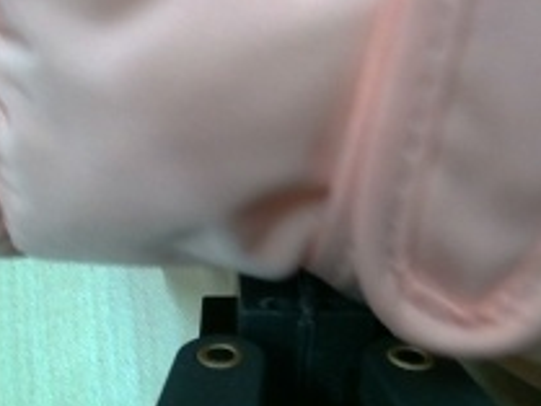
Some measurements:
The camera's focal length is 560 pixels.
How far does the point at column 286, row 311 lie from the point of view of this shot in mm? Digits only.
77

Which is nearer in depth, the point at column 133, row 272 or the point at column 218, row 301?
point at column 218, row 301

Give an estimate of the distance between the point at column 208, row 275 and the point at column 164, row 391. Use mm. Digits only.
71

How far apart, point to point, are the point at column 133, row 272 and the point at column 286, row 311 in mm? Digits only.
72

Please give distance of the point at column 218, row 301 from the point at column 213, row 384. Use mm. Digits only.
27

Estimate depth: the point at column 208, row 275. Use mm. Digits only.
135

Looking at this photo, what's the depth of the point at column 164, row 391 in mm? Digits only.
63

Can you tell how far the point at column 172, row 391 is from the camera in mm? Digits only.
63

